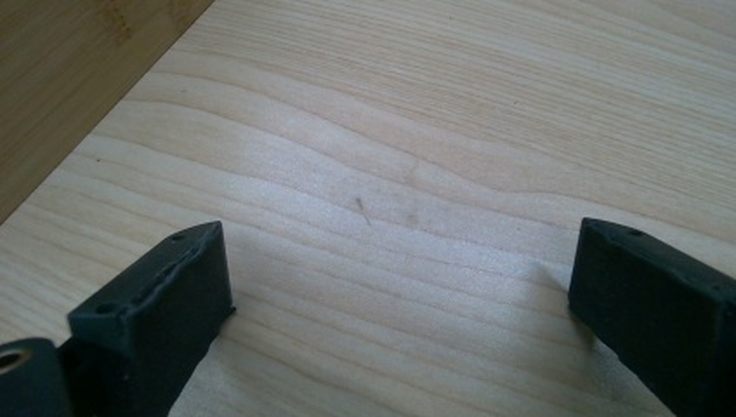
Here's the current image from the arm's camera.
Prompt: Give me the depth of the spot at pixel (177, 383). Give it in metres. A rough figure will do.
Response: That's 0.07 metres.

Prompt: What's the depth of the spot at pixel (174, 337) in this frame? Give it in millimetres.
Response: Roughly 65 millimetres.

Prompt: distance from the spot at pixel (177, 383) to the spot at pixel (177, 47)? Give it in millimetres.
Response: It's about 124 millimetres.

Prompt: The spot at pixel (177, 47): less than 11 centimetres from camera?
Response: Nope

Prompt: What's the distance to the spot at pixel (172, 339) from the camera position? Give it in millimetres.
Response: It's about 65 millimetres away.

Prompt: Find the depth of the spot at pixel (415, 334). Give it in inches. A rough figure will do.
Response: Its depth is about 4 inches.

